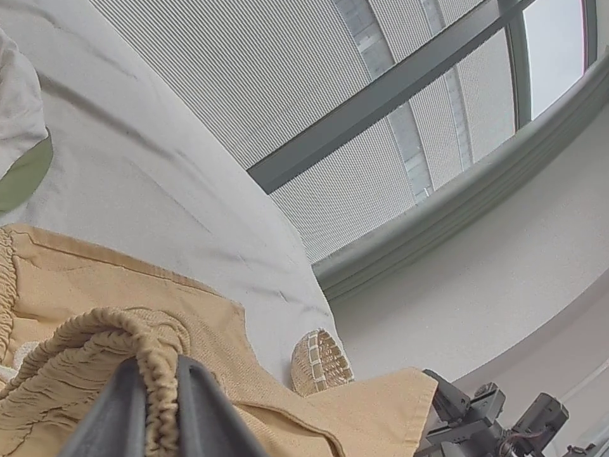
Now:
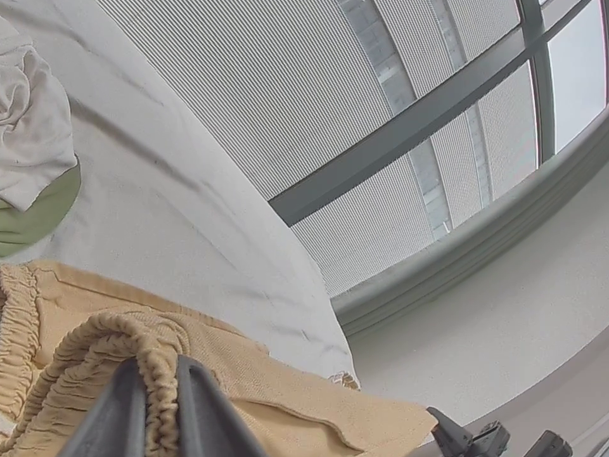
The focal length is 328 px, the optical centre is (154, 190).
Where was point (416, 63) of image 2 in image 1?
[394, 30]
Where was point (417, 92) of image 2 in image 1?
[396, 58]
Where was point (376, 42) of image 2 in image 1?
[356, 11]
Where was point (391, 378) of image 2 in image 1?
[375, 339]
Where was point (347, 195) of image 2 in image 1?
[324, 162]
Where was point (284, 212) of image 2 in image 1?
[263, 179]
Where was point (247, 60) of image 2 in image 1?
[220, 31]
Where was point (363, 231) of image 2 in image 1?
[341, 197]
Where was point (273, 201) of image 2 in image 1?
[251, 169]
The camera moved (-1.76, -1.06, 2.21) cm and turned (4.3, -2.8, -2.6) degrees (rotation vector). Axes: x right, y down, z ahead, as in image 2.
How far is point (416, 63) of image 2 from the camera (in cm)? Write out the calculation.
Match in image 1: (394, 30)
Lens distortion: too large to triangulate
Depth by eye ≈ 112.9 cm
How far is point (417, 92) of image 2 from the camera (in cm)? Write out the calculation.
Match in image 1: (396, 58)
Lens distortion: too large to triangulate
Depth by eye ≈ 120.2 cm
